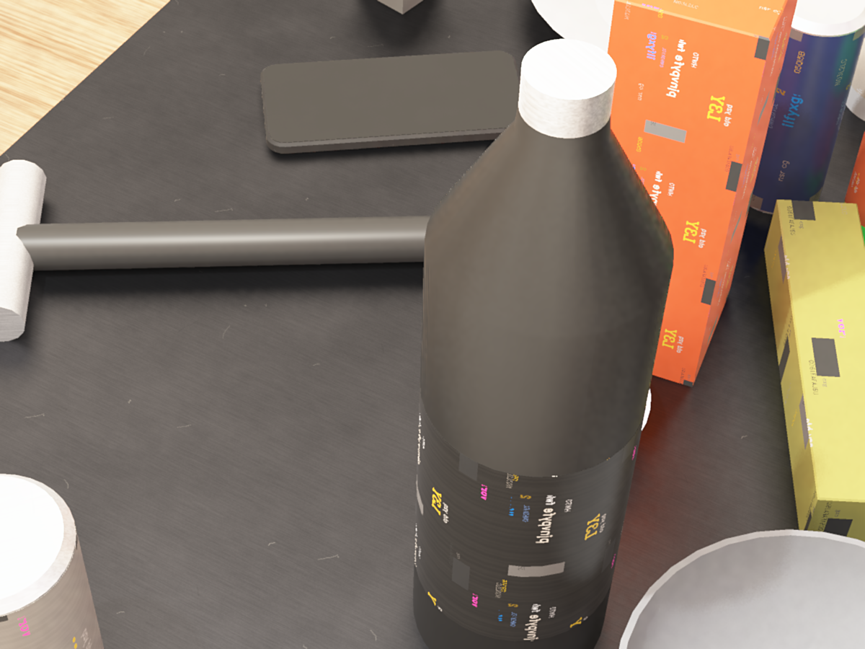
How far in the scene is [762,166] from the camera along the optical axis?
0.90 meters

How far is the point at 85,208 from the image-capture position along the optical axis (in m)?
0.92

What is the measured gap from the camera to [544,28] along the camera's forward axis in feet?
3.40

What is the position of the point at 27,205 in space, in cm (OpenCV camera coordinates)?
(-21.8, -6.4, 88.1)

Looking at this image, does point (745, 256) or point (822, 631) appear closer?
point (822, 631)

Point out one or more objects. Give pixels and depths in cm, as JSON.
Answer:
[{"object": "phone", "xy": [388, 101], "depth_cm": 97.1}, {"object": "box", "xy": [822, 358], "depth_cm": 80.1}]

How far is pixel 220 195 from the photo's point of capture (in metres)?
0.93

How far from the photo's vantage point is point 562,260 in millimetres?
538

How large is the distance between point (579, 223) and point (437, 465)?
139 millimetres

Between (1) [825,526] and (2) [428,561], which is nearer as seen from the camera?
(2) [428,561]

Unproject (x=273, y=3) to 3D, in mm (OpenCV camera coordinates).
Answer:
(-102, -205, 1045)

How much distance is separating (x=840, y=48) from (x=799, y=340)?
15.3cm

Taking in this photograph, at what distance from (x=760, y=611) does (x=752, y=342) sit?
0.18m

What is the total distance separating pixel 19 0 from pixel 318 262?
1.80m

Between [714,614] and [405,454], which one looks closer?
[714,614]

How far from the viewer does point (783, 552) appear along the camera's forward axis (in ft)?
2.38

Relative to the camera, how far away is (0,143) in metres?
2.30

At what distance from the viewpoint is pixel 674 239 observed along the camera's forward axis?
77.1 cm
